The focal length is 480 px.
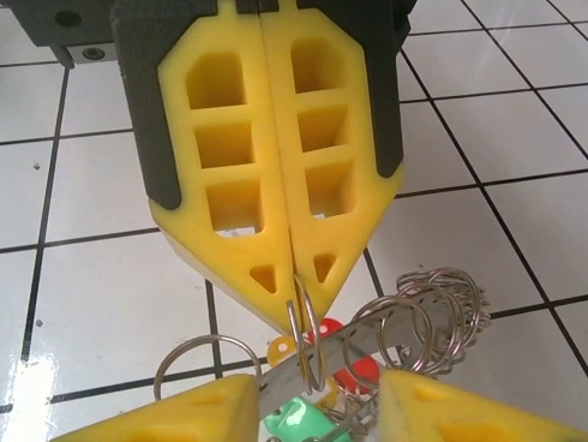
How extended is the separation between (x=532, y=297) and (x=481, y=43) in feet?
0.93

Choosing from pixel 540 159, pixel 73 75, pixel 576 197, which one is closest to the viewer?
pixel 576 197

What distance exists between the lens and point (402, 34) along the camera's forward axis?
142 millimetres

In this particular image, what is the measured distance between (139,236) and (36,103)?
167 millimetres

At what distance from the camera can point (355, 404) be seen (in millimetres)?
236

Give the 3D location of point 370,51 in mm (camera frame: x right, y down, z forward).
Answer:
(15, -34, 94)

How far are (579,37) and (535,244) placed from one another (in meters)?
0.29

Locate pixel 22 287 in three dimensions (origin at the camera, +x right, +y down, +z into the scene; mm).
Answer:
(-159, 39, 281)

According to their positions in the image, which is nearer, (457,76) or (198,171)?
(198,171)

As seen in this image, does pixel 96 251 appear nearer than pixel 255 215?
No

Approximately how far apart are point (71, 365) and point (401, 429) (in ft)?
0.76

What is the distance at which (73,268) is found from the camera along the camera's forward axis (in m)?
0.29

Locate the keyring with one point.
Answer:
(406, 321)

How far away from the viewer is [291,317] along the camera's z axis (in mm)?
95

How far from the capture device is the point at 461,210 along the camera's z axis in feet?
1.07

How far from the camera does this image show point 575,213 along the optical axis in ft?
1.08

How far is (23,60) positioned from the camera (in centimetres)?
41.6

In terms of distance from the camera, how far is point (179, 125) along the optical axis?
0.09 metres
